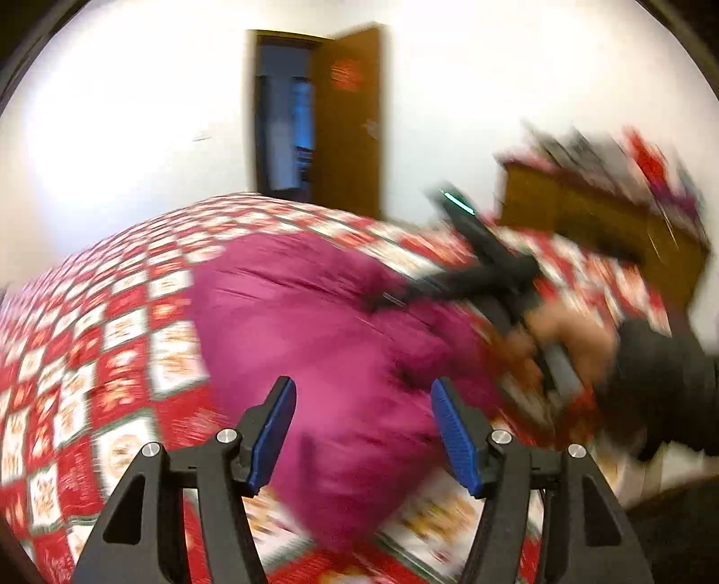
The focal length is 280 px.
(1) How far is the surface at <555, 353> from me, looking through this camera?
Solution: 19.5 centimeters
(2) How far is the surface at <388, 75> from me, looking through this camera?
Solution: 176.0 centimeters
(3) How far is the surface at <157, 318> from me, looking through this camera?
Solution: 34.6 centimeters
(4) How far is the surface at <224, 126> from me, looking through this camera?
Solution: 176.5 centimeters
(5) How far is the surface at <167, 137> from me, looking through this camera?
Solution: 144.9 centimeters
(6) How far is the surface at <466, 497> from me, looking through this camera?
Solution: 16.0 centimeters
